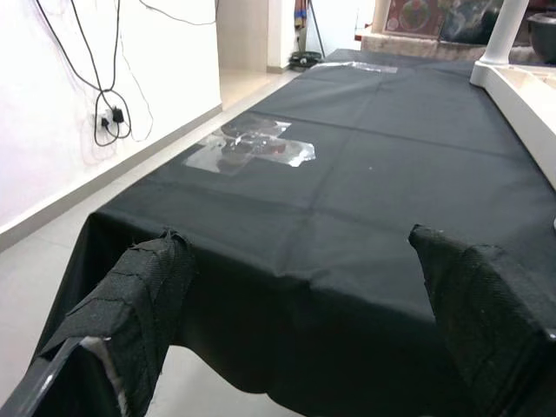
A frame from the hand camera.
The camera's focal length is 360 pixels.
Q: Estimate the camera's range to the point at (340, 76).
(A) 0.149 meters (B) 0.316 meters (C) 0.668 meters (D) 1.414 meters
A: C
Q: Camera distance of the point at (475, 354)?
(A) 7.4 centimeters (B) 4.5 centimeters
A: A
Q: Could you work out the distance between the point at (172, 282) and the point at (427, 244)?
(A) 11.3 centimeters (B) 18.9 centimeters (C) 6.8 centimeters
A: C
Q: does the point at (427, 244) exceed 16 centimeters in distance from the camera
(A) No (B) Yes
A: A
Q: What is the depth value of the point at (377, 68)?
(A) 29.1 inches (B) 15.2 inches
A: A
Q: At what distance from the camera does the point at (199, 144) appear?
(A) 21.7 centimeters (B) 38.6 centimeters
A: B
